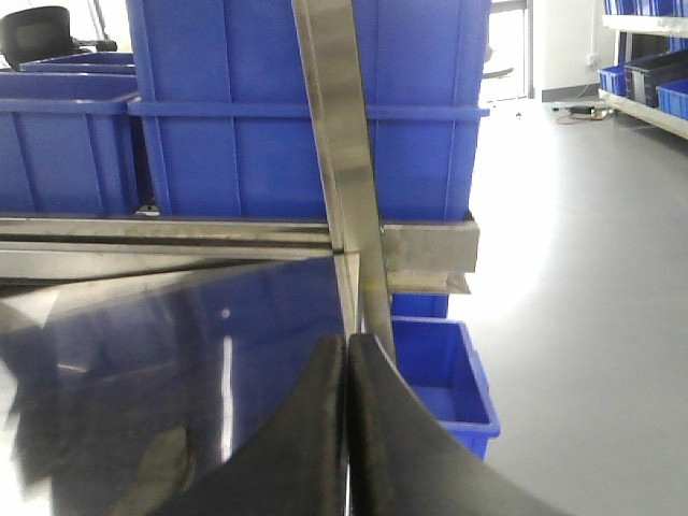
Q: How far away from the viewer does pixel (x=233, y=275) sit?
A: Approximately 665 mm
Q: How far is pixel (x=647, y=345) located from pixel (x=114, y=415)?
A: Approximately 1707 mm
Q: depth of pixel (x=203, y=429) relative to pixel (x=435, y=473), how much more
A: Approximately 345 mm
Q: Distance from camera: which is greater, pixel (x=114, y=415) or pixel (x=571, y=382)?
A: Pixel (x=571, y=382)
